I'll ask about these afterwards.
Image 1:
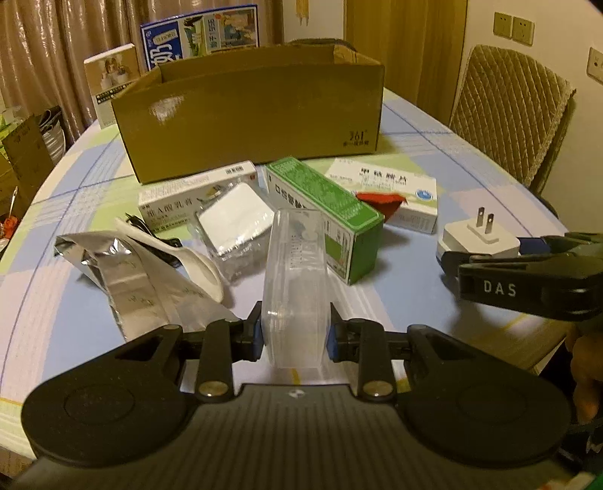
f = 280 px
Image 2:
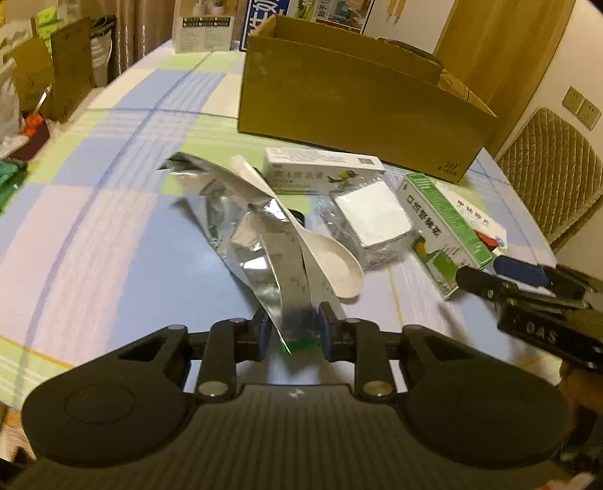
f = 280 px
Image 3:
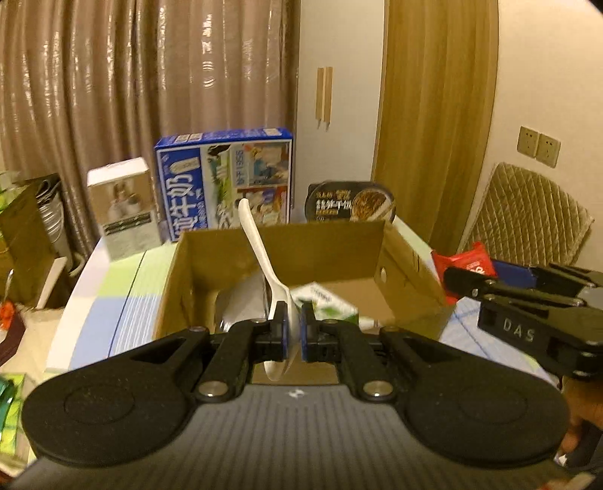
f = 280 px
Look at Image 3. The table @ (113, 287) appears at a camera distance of 50.0 cm.
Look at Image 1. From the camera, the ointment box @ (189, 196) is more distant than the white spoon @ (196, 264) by 4.9 cm.
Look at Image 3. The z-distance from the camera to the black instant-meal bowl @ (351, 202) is 61.3 cm.
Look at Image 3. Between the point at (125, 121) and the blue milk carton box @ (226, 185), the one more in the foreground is the blue milk carton box @ (226, 185).
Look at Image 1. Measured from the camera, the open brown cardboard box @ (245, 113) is 29.1 cm away.
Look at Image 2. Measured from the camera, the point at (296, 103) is 29.7 cm away.
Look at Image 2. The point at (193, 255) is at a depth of 21.7 cm.
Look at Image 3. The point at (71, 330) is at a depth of 38.1 cm.
